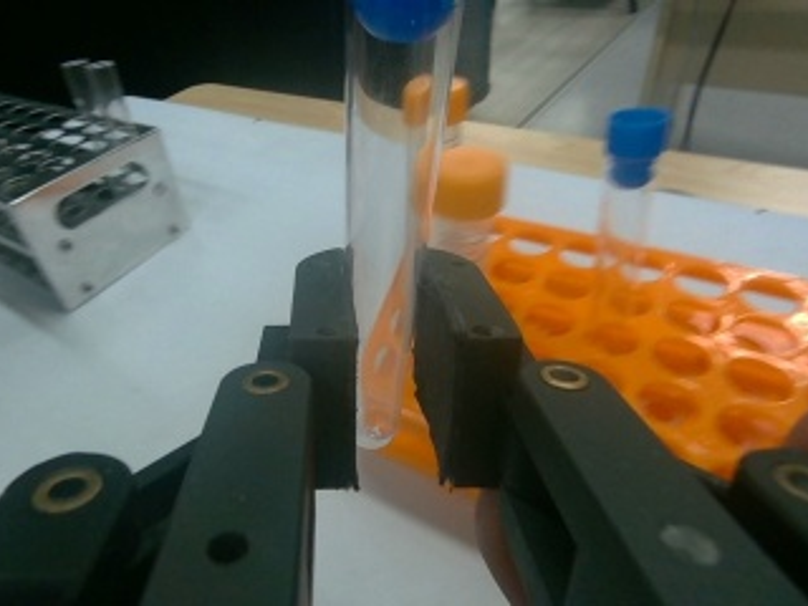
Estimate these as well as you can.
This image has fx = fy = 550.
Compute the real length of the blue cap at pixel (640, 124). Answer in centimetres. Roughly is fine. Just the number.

2

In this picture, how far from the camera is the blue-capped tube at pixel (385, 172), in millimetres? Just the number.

68

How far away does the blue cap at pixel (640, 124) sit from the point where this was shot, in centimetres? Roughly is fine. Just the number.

15

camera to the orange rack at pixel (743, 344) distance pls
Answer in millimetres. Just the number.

187

